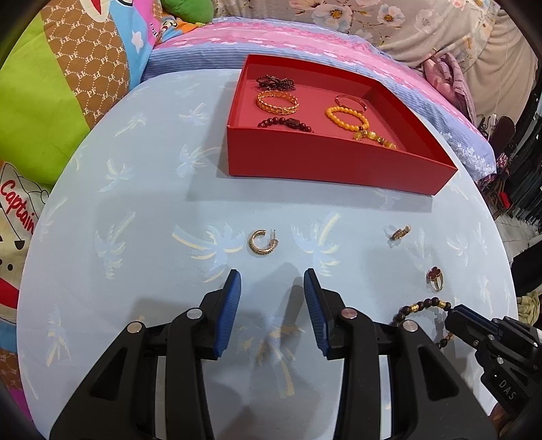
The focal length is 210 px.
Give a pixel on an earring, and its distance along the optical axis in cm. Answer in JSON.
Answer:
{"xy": [262, 241], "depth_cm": 14.5}

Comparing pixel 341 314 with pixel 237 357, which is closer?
pixel 341 314

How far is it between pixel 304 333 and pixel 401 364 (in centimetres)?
7.3

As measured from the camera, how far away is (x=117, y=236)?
0.128 m

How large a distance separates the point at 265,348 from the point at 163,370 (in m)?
0.066

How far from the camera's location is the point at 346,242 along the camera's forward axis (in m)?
0.153

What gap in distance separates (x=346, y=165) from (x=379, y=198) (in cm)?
5.3

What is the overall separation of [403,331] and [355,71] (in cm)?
51.7

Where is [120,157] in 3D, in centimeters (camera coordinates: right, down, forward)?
(-15.7, -6.5, 17.0)

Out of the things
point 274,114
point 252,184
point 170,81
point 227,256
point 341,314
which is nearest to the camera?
point 341,314

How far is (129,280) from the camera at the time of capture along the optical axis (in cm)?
11.4

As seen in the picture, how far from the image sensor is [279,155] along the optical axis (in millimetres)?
151

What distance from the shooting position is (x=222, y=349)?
0.069 m

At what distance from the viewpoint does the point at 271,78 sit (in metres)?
0.261

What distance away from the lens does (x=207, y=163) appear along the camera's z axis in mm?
177

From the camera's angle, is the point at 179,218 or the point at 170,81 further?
the point at 170,81

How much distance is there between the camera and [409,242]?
161mm

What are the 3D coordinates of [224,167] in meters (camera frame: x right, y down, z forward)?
(-0.041, -0.046, 0.177)
